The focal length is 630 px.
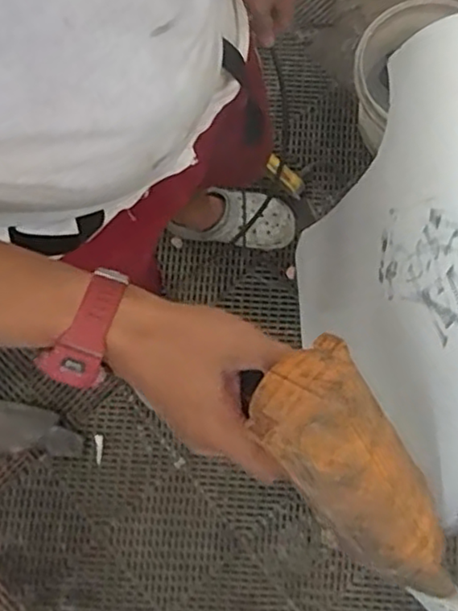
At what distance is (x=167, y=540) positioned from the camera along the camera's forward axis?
4.709 feet

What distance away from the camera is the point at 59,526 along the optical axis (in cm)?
146.6

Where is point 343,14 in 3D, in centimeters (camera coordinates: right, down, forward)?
(27.6, -71.0, 141.5)

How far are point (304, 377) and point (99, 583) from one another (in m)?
1.211

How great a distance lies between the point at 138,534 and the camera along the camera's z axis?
144.1 cm

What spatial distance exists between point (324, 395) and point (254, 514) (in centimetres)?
112.4

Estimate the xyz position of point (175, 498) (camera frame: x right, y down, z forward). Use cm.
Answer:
(-9.6, 37.9, 144.1)

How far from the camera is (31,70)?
1.035 ft

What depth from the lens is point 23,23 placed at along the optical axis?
29.0 cm

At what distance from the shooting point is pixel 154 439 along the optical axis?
1456mm

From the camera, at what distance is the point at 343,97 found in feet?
4.596

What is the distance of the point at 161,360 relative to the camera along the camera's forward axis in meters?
0.427

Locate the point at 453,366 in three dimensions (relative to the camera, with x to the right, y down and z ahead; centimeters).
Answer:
(17.7, 4.6, 49.4)

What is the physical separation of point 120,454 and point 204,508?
0.678 feet

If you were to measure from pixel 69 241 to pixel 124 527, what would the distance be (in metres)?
1.028

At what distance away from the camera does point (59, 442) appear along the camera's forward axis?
1466 mm
